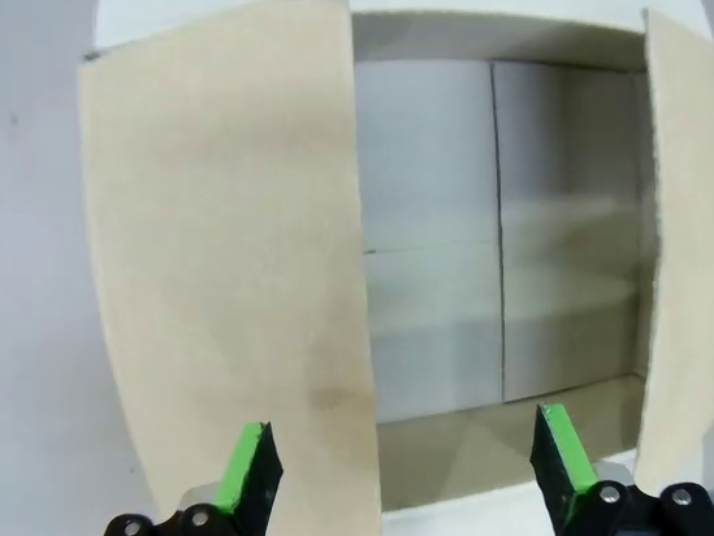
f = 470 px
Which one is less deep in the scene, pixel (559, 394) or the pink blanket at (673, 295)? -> I can't answer that: there isn't a pink blanket in the photo.
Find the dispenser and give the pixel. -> I don't see the dispenser anywhere in the frame.
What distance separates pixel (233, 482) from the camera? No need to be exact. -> Around 11cm.
